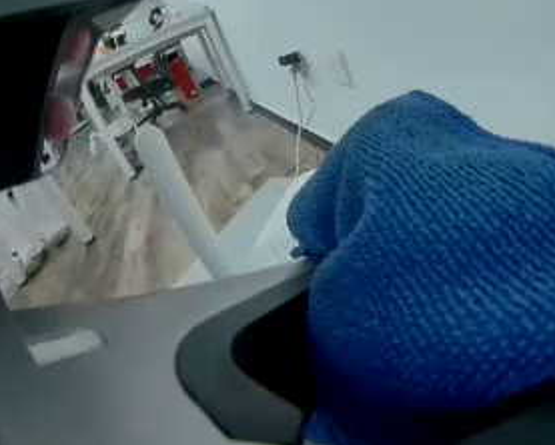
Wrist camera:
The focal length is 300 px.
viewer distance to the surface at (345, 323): 7.4 cm
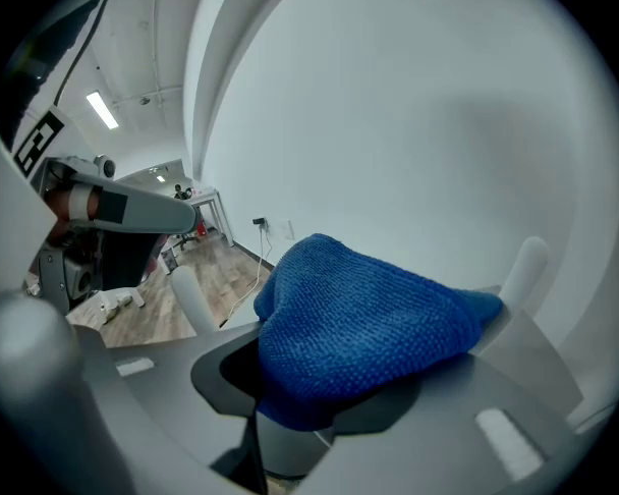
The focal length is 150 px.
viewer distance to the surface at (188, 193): 260.2 cm
